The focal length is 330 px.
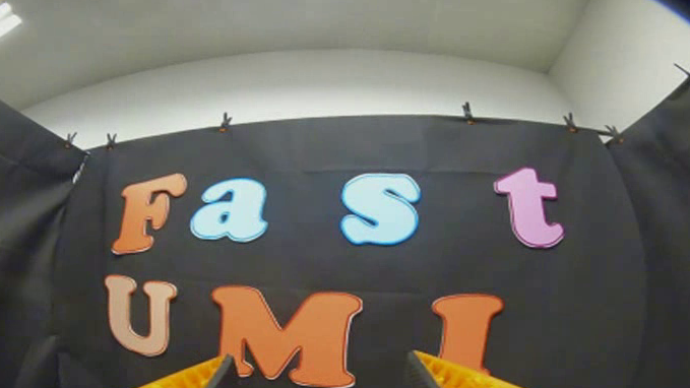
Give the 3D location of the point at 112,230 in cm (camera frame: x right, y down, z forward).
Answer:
(-82.1, 11.4, 96.8)

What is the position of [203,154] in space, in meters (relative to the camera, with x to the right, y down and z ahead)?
(-0.479, -0.168, 1.070)

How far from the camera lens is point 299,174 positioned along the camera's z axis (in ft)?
3.21

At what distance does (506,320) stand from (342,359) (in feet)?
1.42

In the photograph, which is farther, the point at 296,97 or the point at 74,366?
the point at 296,97

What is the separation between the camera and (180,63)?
91.59 inches

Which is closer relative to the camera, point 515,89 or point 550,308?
point 550,308

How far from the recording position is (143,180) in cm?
104.5

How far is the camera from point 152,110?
2.11m

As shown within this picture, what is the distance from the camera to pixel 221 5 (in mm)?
1857

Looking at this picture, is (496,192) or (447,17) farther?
(447,17)

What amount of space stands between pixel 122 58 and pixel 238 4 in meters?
1.12

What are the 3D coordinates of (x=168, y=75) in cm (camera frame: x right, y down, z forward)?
(-138.7, -116.8, 228.4)

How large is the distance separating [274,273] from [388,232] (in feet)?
1.07

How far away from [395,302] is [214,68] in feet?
7.85

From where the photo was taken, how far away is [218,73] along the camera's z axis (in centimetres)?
227.4

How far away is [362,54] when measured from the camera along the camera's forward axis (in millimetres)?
2393

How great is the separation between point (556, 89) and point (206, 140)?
9.250 ft

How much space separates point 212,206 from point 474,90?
2.12m

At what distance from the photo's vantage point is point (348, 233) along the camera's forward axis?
2.856ft

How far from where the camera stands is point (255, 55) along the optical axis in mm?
2376
